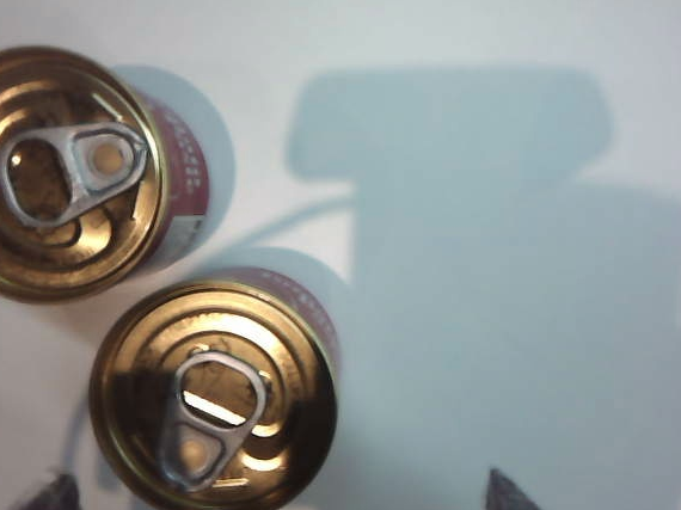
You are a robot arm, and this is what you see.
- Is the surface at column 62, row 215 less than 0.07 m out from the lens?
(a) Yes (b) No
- b
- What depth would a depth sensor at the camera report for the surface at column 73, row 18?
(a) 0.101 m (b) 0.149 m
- b
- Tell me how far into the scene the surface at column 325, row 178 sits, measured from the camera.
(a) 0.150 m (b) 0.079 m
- a
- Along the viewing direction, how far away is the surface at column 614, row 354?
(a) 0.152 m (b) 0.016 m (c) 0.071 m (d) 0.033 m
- a
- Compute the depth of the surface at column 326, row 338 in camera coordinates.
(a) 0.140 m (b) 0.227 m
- a
